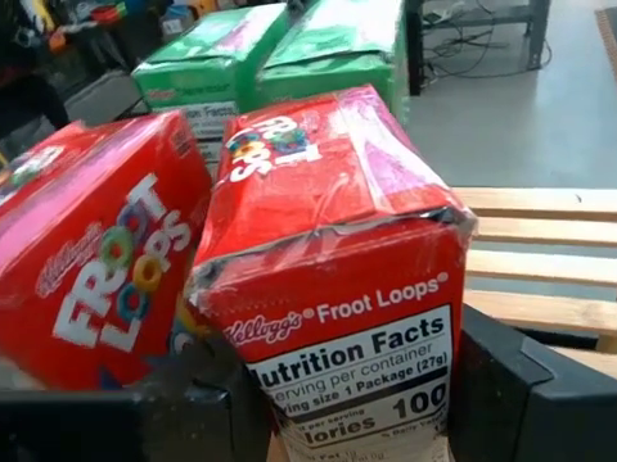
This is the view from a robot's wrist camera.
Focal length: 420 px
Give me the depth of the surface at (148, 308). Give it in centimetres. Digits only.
10.8
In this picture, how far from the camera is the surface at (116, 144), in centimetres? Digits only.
10.5
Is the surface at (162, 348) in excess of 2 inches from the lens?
Yes.
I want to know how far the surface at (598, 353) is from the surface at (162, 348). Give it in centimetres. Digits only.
16.4
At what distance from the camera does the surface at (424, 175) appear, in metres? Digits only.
0.066
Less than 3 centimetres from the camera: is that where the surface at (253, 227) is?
No.
